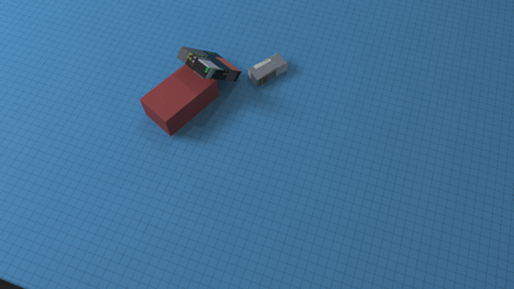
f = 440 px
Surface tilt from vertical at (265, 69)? Approx. 89 degrees
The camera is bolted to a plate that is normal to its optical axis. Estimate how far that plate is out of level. Approx. 29 degrees
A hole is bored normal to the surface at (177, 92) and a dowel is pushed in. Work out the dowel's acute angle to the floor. Approx. 90 degrees
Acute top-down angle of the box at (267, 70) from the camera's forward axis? Approx. 56 degrees
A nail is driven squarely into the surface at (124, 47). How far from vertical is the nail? Approx. 0 degrees
